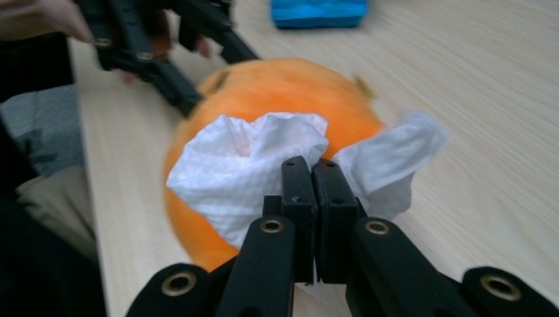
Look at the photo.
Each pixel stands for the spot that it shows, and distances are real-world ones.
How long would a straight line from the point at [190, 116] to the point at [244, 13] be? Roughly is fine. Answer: 284 millimetres
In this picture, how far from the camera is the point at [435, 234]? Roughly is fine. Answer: 186 millimetres
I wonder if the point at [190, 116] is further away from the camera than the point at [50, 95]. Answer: no
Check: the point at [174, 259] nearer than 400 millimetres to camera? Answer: yes
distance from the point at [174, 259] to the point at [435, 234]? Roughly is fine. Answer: 172 millimetres
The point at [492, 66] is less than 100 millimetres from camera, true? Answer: no
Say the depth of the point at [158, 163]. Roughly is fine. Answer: 241 millimetres
